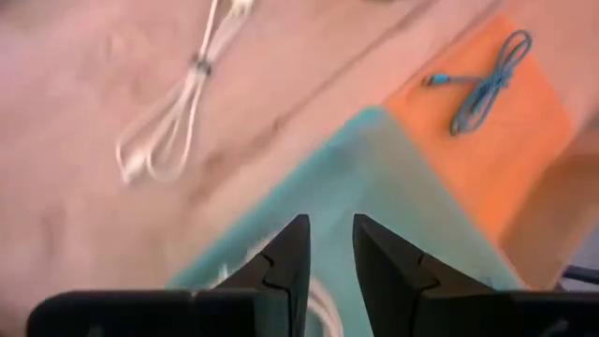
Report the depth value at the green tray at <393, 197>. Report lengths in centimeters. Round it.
27 cm
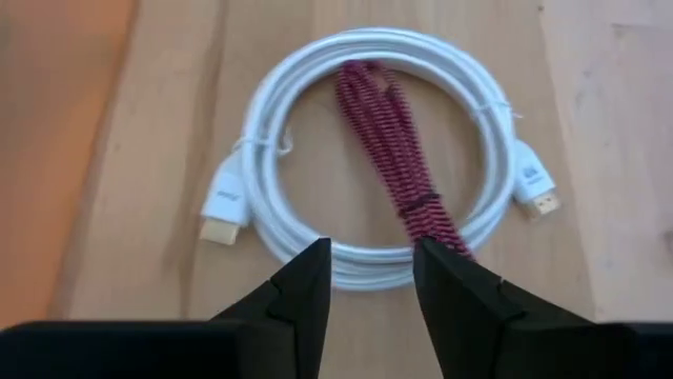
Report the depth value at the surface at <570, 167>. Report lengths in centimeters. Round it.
18 cm
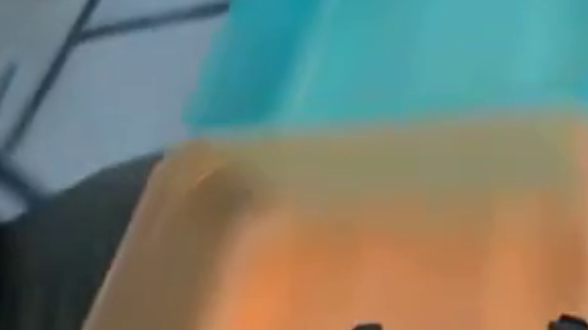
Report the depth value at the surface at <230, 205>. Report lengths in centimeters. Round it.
32 cm
